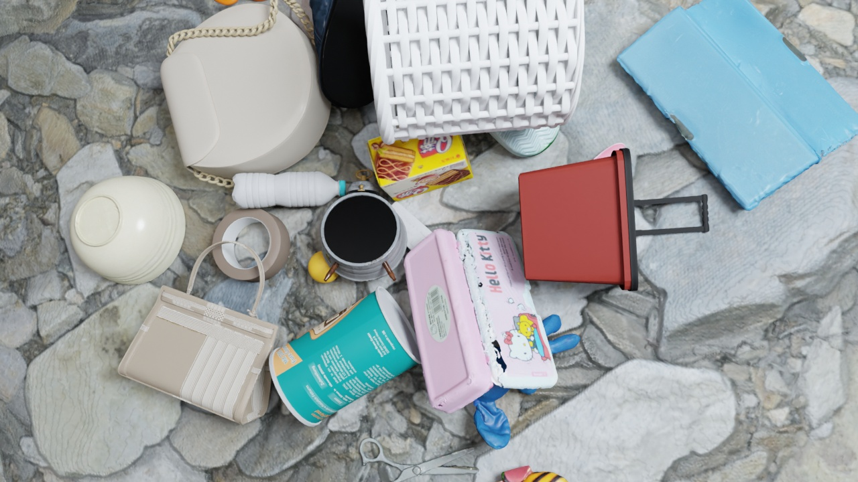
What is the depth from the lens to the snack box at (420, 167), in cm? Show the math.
Edges: (373, 168), (471, 168)
Real size across the view: about 11.7 cm
Size in pixels = 471 - 373 = 98 px
Focal length: about 620 px
Depth = focal length * real size / size in pixels = 620 * 11.7 / 98 = 74.0 cm
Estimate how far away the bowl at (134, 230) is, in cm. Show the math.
Edges: (69, 228), (186, 228)
Real size across the view: about 15.3 cm
Size in pixels = 186 - 69 = 117 px
Depth = focal length * real size / size in pixels = 620 * 15.3 / 117 = 81.1 cm
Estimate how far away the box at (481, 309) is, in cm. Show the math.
Edges: (438, 229), (481, 396)
Real size across the view: about 18.8 cm
Size in pixels = sqrt((481 - 438)^2 + (396 - 229)^2) = 172 px
Depth = focal length * real size / size in pixels = 620 * 18.8 / 172 = 67.8 cm
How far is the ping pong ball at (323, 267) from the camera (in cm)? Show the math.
Edges: (314, 253), (333, 281)
Real size across the view: about 4.2 cm
Size in pixels = sqrt((333 - 314)^2 + (281 - 253)^2) = 34 px
Depth = focal length * real size / size in pixels = 620 * 4.2 / 34 = 76.6 cm
